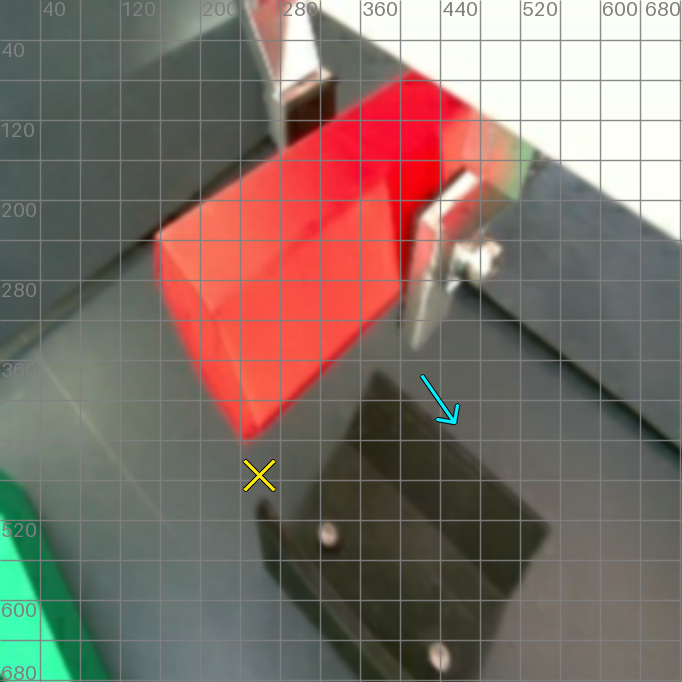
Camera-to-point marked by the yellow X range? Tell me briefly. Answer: I'd say 26.4 centimeters.
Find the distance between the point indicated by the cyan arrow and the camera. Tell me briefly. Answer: 29.3 centimeters from the camera.
